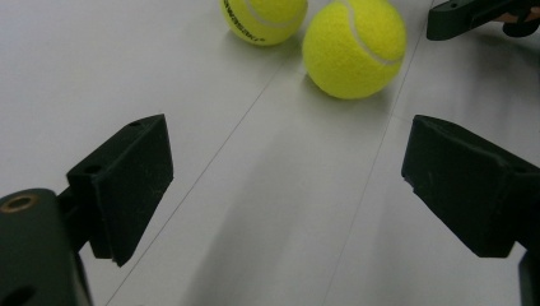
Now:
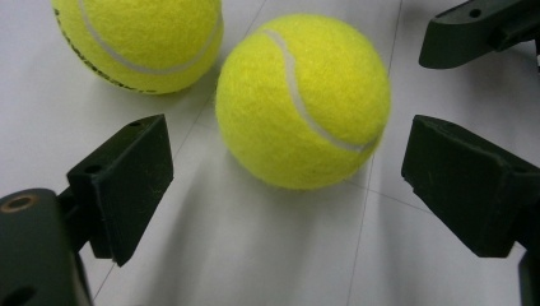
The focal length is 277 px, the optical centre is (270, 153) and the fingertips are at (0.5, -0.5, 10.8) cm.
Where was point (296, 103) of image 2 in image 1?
[353, 31]
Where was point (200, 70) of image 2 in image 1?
[291, 31]
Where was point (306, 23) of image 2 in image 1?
out of view
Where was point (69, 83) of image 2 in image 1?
[208, 36]
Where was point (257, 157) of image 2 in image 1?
[328, 64]
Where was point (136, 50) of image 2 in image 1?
[265, 9]
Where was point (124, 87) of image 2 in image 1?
[247, 36]
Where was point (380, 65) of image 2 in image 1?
[400, 20]
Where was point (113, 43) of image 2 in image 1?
[254, 5]
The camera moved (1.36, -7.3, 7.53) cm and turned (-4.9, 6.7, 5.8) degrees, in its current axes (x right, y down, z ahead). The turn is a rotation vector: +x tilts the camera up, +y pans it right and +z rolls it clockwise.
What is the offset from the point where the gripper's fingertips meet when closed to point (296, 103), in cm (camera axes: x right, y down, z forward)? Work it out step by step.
Match in image 1: (353, 31)
Lens distortion: small
With the camera's turn undone = (353, 31) rotated by (4.9, -6.7, -5.8) degrees = (308, -1)
Shift in y = -1 - 103 = -104 px
Pixels from centre = -1 - 153 = -154 px
Depth = (focal length * move down - pixels from centre * move ahead) / shift = (277 * (-7.3) - (-154) * 7.53) / (-104) = (-2022.1 - (-1159.62)) / (-104) = -862.48 / (-104) = 8.3 cm
Right of the camera = (x - centre x) * depth / focal length = (296 - 270) * 8.3 / 277 = 0.8 cm
Down from the camera = (y - centre y) * depth / focal length = (103 - 153) * 8.3 / 277 = -1.5 cm
Offset = (right, down, depth) - fingertips = (0.8, -1.5, 8.3) - (0.5, -0.5, 10.8) = (0.3, -1.0, -2.5) cm
Between the fingers? maybe
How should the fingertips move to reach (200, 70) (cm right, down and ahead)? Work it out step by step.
Match in image 1: (291, 31)
Lens distortion: small
With the camera's turn undone = (291, 31) rotated by (4.9, -6.7, -5.8) degrees = (245, 2)
Shift in y = 2 - 70 = -68 px
Pixels from centre = 2 - 153 = -151 px
Depth = (focal length * move down - pixels from centre * move ahead) / shift = (277 * (-7.3) - (-151) * 7.53) / (-68) = (-2022.1 - (-1137.03)) / (-68) = -885.07 / (-68) = 13.0 cm
Right of the camera = (x - centre x) * depth / focal length = (200 - 270) * 13.0 / 277 = -3.3 cm
Down from the camera = (y - centre y) * depth / focal length = (70 - 153) * 13.0 / 277 = -3.9 cm
Offset = (right, down, depth) - fingertips = (-3.3, -3.9, 13.0) - (0.5, -0.5, 10.8) = (-3.8, -3.4, 2.2) cm
Between the fingers? no
